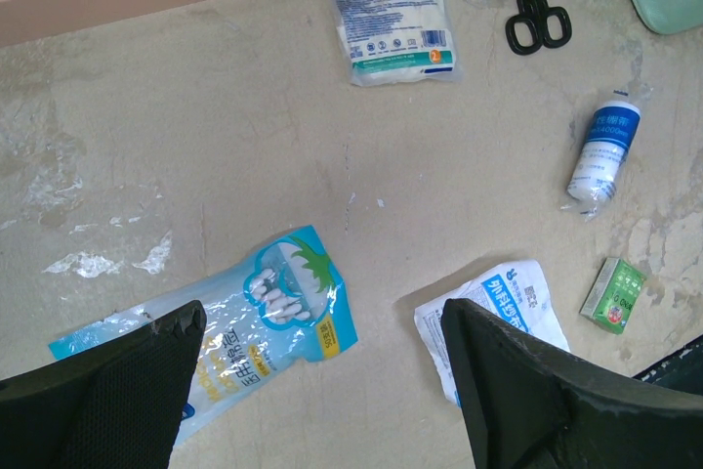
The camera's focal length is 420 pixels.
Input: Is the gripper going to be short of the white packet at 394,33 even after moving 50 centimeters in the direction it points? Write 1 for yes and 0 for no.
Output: 0
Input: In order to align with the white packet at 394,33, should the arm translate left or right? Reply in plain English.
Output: In the photo, the white packet at 394,33 is found to the right of the gripper.
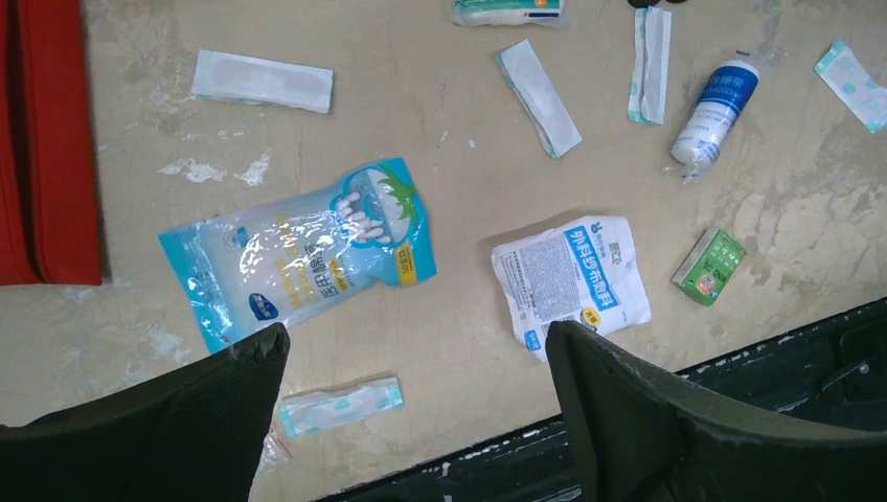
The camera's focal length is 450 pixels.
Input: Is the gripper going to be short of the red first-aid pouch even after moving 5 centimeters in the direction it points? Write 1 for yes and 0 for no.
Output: 1
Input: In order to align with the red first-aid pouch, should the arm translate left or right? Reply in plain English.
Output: In the photo, the red first-aid pouch is found to the left of the gripper.
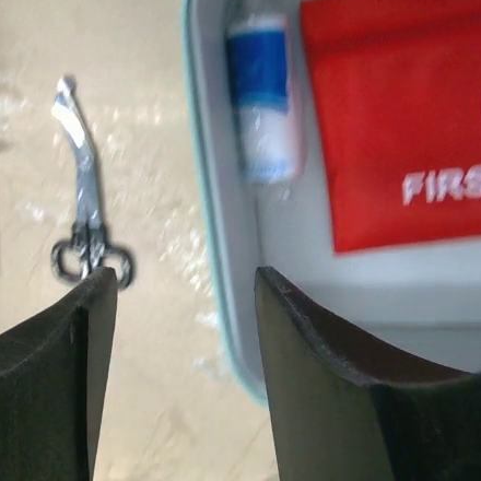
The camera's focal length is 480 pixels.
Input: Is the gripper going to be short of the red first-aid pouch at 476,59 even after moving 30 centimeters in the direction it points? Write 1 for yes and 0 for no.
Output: 0
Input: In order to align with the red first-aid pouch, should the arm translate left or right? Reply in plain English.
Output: In the photo, the red first-aid pouch is found to the right of the gripper.
